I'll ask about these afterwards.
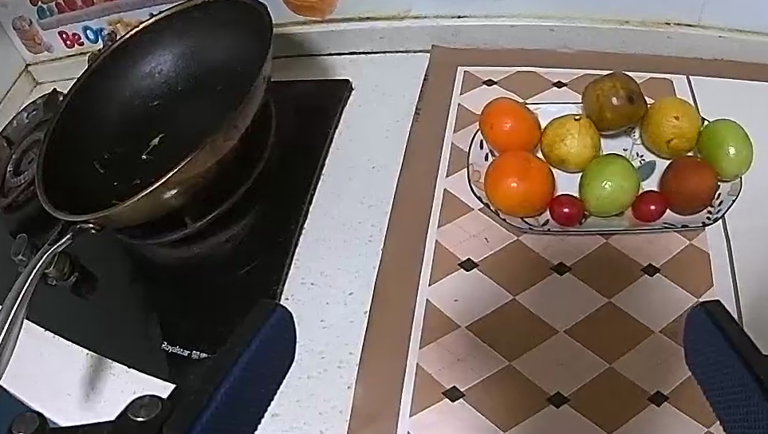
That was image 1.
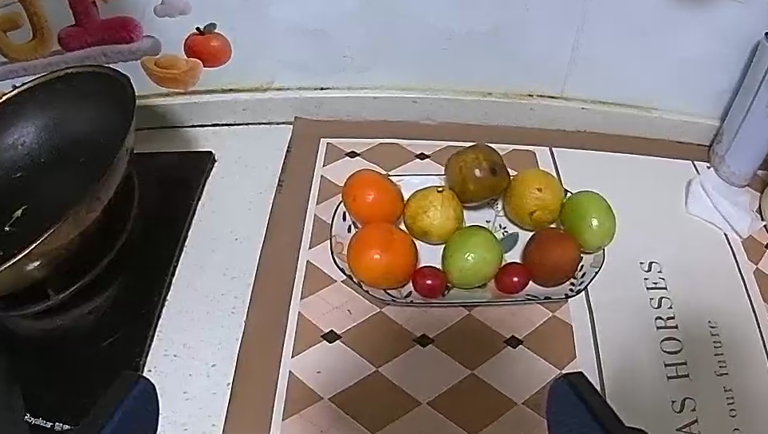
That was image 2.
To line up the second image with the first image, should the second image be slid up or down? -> Up
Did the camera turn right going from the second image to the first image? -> No
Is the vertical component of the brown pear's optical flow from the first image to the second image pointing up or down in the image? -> Down
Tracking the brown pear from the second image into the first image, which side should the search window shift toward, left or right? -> Right
